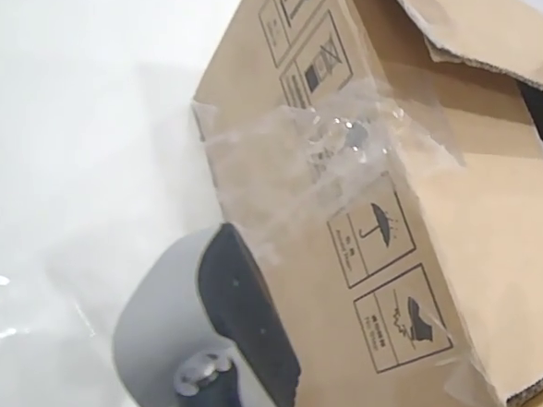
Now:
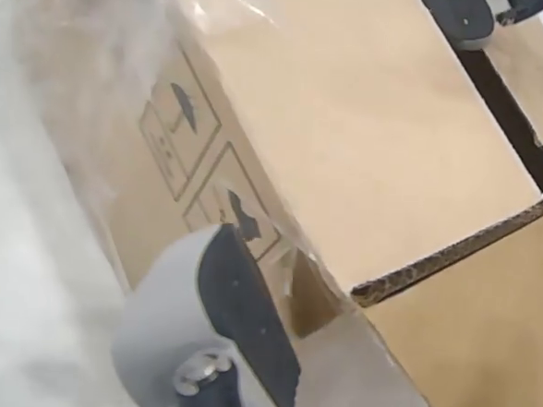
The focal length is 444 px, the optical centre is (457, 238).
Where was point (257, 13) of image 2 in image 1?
[444, 155]
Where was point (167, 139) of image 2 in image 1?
[354, 240]
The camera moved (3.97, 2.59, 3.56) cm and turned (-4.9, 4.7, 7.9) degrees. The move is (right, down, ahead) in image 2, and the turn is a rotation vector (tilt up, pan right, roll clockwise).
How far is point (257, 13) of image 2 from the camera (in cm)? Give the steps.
In image 1: (444, 155)
Lens distortion: too large to triangulate
Estimated depth ≈ 14.0 cm
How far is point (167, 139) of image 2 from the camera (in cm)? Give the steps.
In image 1: (354, 240)
Lens distortion: too large to triangulate
Estimated depth ≈ 14.6 cm
